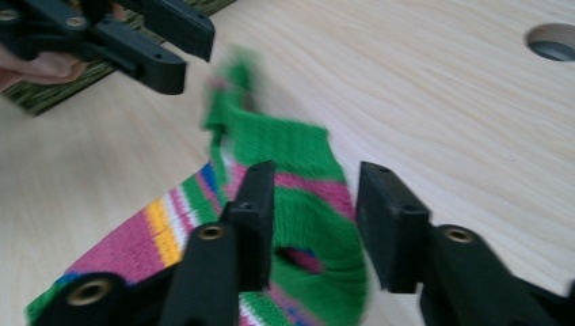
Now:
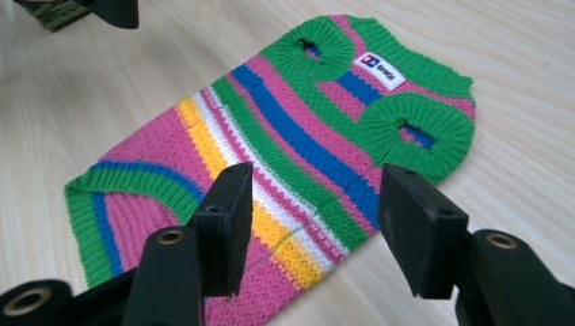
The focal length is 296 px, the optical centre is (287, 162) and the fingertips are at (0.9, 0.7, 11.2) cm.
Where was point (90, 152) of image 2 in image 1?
[60, 255]
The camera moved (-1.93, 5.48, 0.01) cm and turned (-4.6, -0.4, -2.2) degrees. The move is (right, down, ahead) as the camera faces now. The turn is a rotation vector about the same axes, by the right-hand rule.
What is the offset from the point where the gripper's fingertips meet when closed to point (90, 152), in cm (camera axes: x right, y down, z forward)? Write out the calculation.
Match in image 1: (60, 255)
Lens distortion: small
With the camera's turn undone = (60, 255) rotated by (4.6, 0.4, 2.2) degrees = (65, 221)
Shift in y = 221 − 152 = 69 px
Pixels from centre = 221 − 162 = 59 px
Depth = (focal length × move down − pixels from centre × move ahead) ÷ shift = (296 × 5.48 − 59 × 0.01) ÷ 69 = (1622.08 − 0.59) ÷ 69 = 1621.49 ÷ 69 = 23.5 cm
Right of the camera ≈ -15.8 cm
Down from the camera ≈ -0.8 cm
From the fingertips = (right, down, depth) − fingertips = (-15.8, -0.8, 23.5) − (0.9, 0.7, 11.2) = (-16.7, -1.5, 12.3) cm
Between the fingers? no
